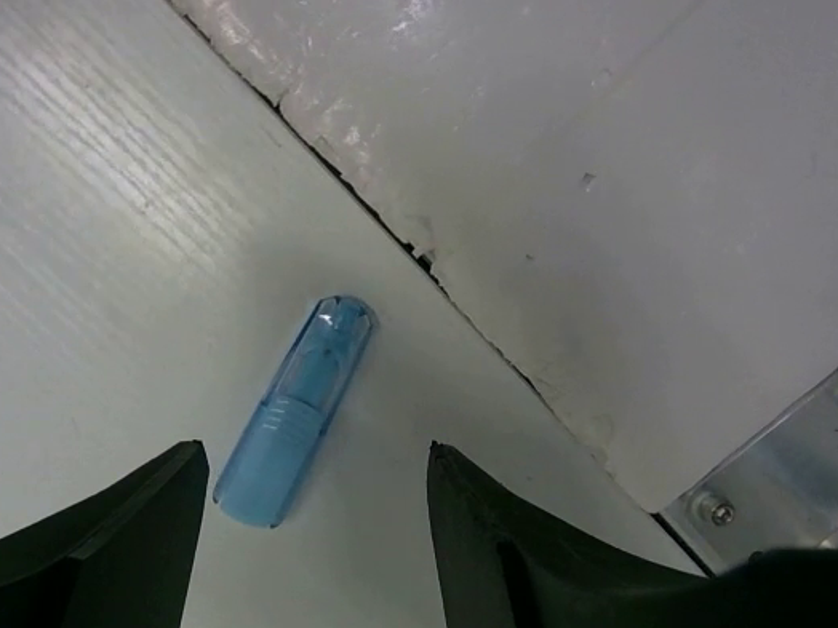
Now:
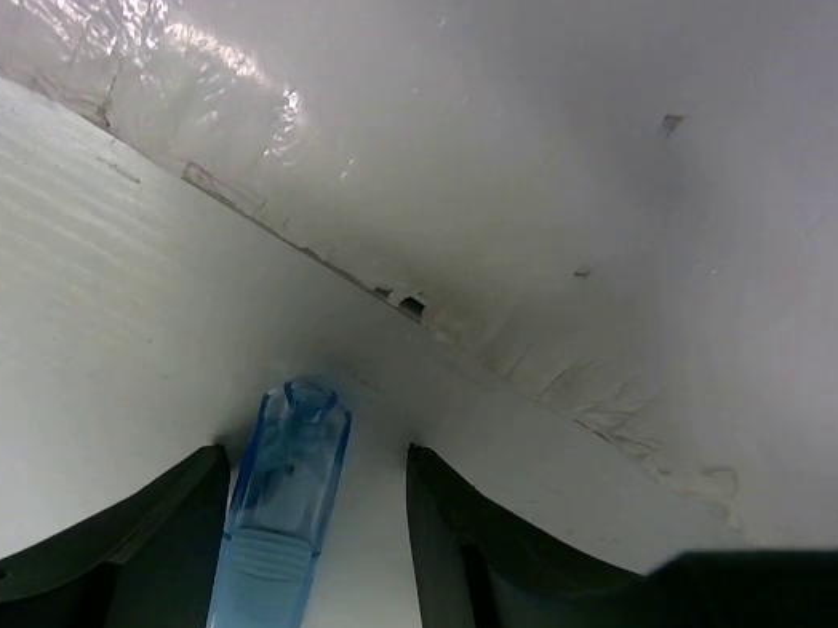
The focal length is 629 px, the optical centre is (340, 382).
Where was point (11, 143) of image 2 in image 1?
[214, 105]
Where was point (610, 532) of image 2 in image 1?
[527, 463]
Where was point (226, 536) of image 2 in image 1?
[265, 402]
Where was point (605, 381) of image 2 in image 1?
[535, 334]
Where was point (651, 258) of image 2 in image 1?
[569, 255]
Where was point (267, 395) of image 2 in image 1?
[322, 300]
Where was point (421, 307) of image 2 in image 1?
[430, 263]
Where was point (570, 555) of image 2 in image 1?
on the gripper
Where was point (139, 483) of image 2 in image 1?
[209, 356]
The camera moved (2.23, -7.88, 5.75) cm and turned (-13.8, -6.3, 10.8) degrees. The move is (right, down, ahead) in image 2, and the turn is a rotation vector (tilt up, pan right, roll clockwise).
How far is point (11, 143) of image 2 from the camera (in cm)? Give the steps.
In image 1: (214, 105)
Lens distortion: small
Without the rotation = (214, 105) rotated by (13.8, 6.3, -10.8) degrees = (201, -64)
Parallax in y = -64 - 143 = -207 px
Pixels from centre = -64 - 382 = -446 px
Depth = (focal length * move down - pixels from centre * move ahead) / parallax = (629 * (-7.88) - (-446) * 5.75) / (-207) = (-4956.52 - (-2564.5)) / (-207) = -2392.02 / (-207) = 11.6 cm
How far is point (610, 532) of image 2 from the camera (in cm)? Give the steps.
In image 1: (527, 463)
Lens distortion: small
Without the rotation = (527, 463) rotated by (13.8, 6.3, -10.8) degrees = (604, 267)
Parallax in y = 267 - 532 = -265 px
Pixels from centre = 267 - 382 = -115 px
Depth = (focal length * move down - pixels from centre * move ahead) / parallax = (629 * (-7.88) - (-115) * 5.75) / (-265) = (-4956.52 - (-661.25)) / (-265) = -4295.27 / (-265) = 16.2 cm
